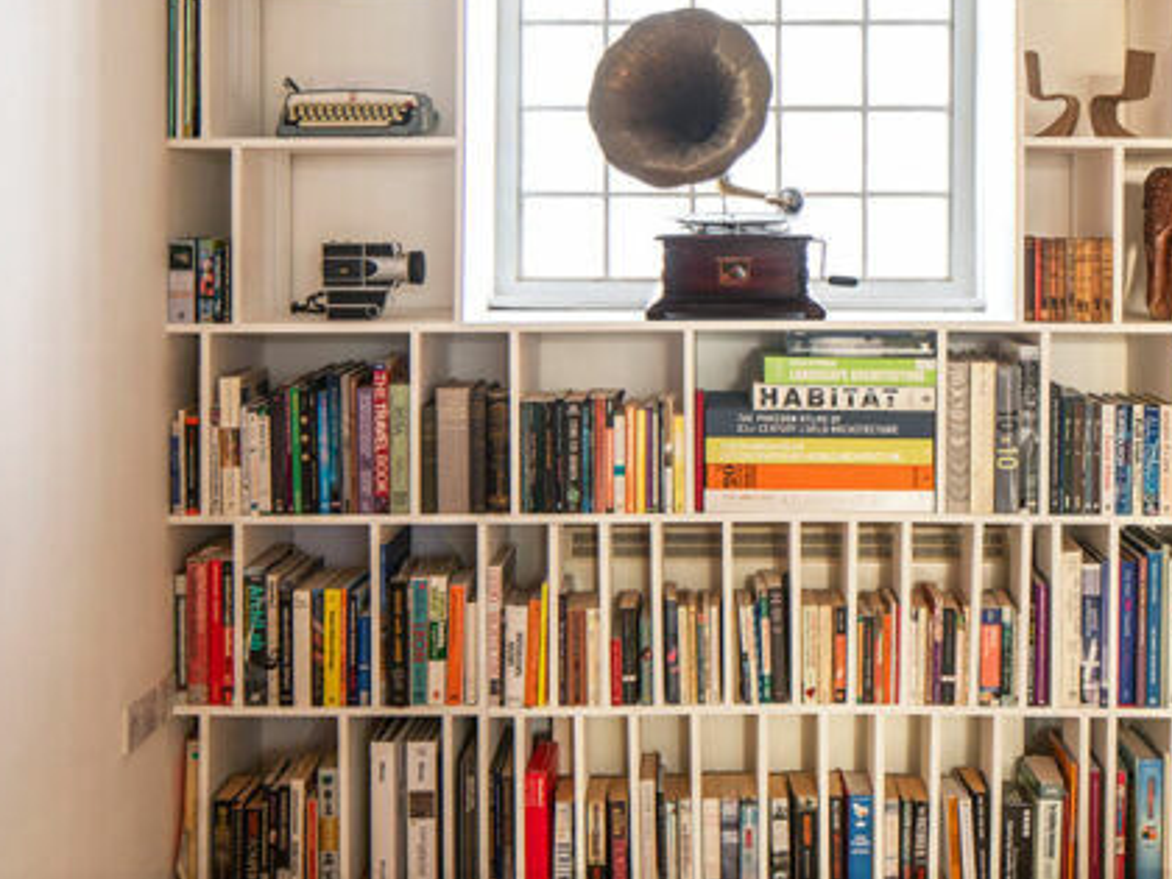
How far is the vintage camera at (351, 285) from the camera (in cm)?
285.9
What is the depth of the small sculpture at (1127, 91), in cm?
280.9
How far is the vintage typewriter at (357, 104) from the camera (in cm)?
283.0
